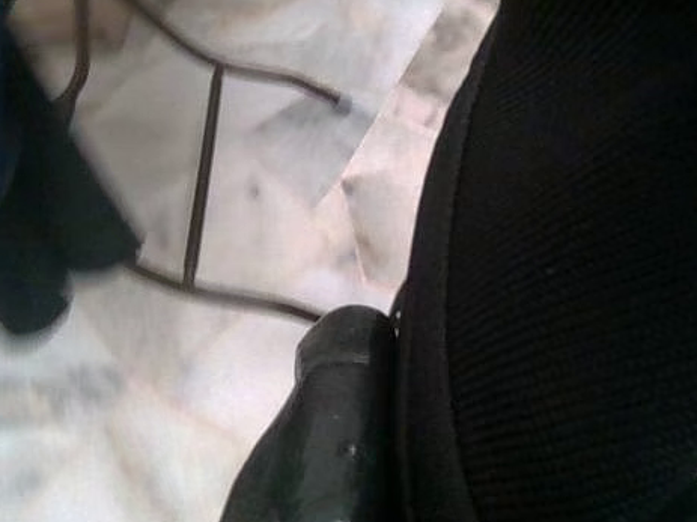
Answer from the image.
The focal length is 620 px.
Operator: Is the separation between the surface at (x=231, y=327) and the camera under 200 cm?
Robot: yes
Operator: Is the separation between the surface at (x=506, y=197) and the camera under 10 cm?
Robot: yes
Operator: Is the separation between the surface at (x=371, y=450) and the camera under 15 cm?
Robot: yes
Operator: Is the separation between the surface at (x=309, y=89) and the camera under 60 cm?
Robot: no
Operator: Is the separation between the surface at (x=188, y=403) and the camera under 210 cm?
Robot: yes
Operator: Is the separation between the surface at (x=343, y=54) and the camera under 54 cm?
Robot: no
